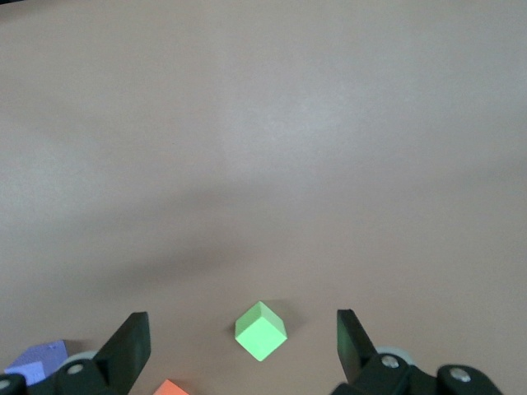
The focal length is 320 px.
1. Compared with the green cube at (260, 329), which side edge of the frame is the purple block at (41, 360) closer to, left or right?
left
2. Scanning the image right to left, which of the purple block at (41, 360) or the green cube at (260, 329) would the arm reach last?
the purple block
